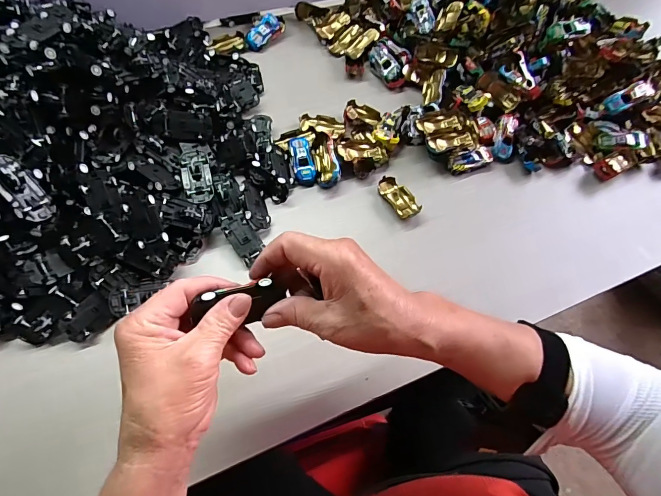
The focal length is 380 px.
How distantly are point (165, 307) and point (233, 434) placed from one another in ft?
0.547

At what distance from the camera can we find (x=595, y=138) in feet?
1.742

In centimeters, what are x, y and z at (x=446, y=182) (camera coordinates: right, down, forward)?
(15.1, -8.5, 49.7)

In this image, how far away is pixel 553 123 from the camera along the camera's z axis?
0.526m

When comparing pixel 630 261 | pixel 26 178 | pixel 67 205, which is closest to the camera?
pixel 26 178

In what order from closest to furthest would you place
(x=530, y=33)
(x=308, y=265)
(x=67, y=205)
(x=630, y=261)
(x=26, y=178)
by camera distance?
(x=308, y=265)
(x=26, y=178)
(x=67, y=205)
(x=630, y=261)
(x=530, y=33)

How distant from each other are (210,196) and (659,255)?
1.788 ft

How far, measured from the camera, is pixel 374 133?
50.1 cm

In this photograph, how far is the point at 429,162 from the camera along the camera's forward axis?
511 millimetres

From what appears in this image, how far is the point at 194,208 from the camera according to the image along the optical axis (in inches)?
16.36

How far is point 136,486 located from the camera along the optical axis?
0.220 metres

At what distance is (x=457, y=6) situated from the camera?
554mm

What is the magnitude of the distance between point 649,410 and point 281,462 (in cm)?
45.3

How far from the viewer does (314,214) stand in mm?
475

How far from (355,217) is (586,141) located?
35.2cm

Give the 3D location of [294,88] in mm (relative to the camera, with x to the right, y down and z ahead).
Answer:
(-52, -234, 560)

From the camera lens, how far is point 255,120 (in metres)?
0.500

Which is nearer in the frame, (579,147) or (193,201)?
(193,201)

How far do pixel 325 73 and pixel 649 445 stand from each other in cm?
56.1

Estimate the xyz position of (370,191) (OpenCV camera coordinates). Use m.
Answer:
(0.051, -0.071, 0.481)

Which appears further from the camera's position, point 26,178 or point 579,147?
point 579,147

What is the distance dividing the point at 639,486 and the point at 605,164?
1.270 feet

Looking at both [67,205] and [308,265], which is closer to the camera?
[308,265]
